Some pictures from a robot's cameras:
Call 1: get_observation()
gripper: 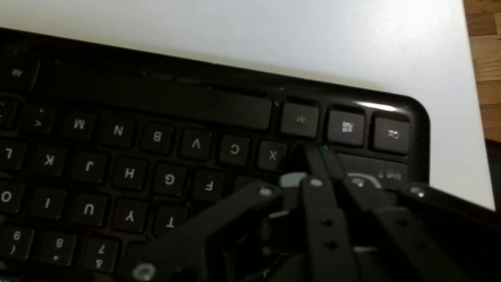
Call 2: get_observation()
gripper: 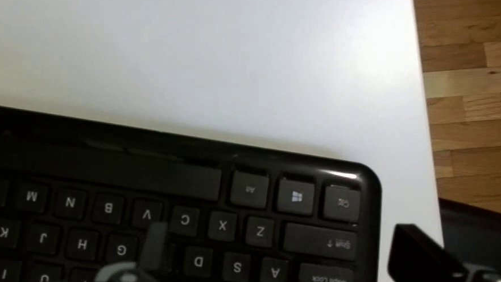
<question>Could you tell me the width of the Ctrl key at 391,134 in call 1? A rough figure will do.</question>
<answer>0.02 m</answer>
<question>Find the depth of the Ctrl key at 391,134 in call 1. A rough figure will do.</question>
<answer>0.18 m</answer>
